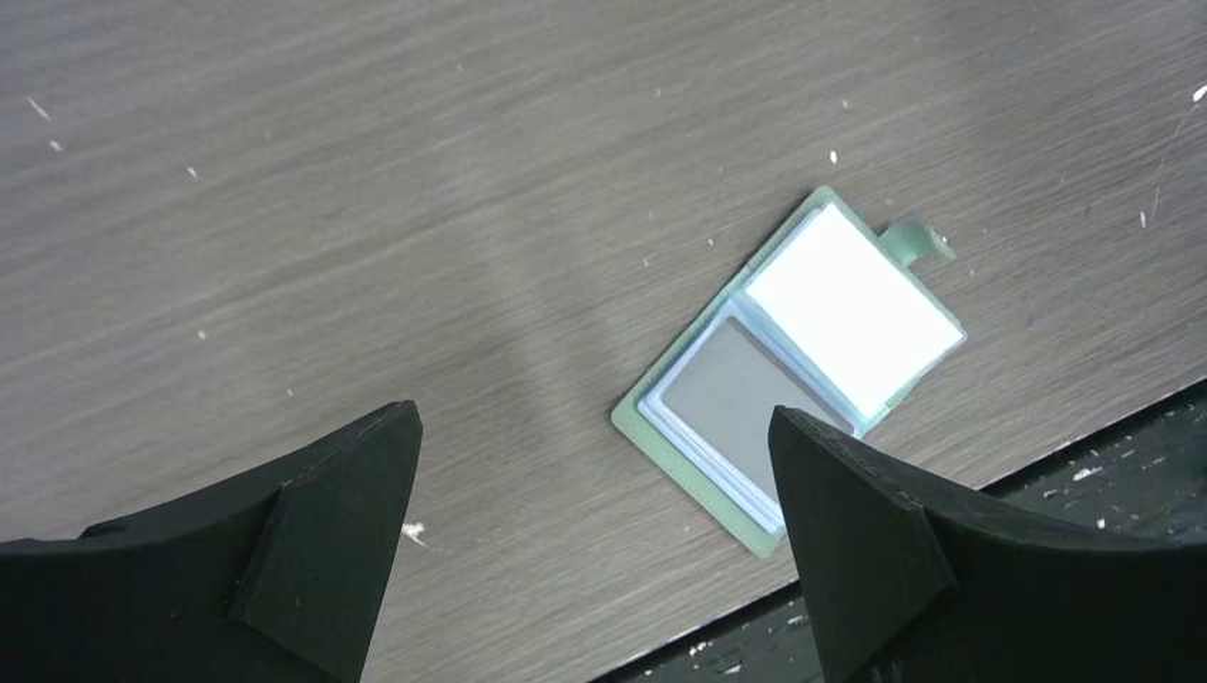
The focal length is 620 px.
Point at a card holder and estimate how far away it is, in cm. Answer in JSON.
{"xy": [797, 363], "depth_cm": 29.9}
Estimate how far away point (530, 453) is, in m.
0.289
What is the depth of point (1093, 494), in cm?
32.9
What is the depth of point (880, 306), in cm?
29.6
